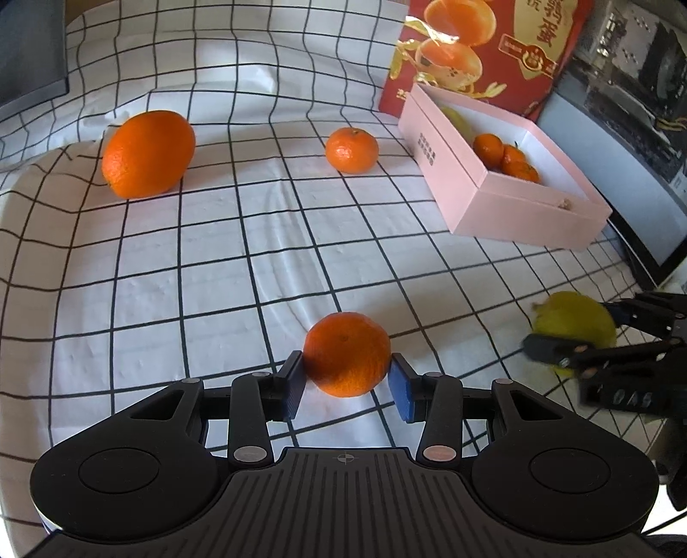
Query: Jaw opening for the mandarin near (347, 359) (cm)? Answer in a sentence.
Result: The real width of the mandarin near (347, 359) is roughly 3.8 cm.
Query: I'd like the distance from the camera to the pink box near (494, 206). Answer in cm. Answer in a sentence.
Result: Relative to the camera, the pink box near (494, 206) sits at a depth of 23.7 cm.
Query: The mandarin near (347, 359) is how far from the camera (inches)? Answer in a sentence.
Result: Relative to the camera, the mandarin near (347, 359) sits at a depth of 5.1 in.
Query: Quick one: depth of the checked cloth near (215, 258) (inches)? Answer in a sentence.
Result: From the viewpoint of this photo, the checked cloth near (215, 258) is 7.9 in away.
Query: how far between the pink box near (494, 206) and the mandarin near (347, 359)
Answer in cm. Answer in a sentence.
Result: From the pink box near (494, 206) to the mandarin near (347, 359) it is 18.6 cm.
